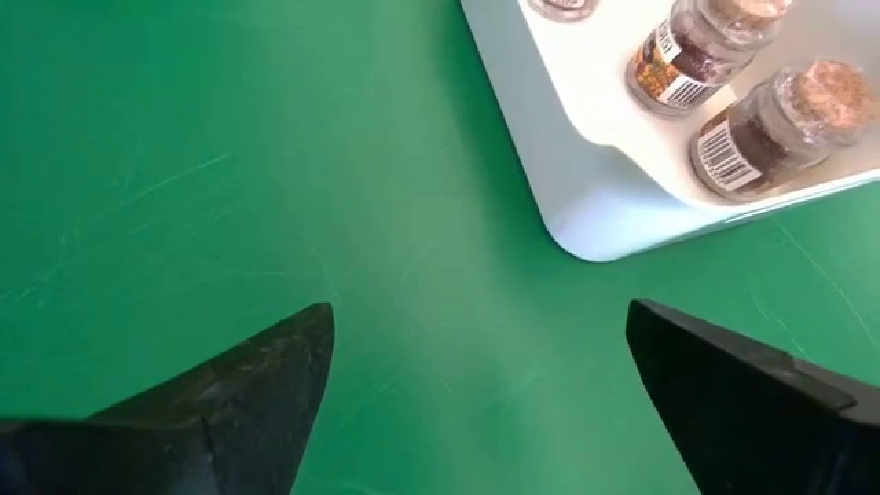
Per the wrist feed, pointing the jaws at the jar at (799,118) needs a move up.
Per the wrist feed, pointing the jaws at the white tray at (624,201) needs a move up.
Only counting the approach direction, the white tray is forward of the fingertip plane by 3.9 centimetres.
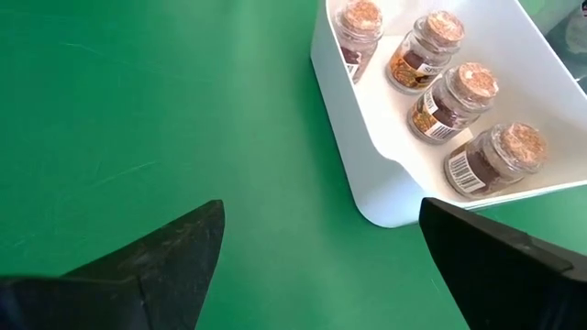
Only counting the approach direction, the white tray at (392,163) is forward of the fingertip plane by 5.0 centimetres.
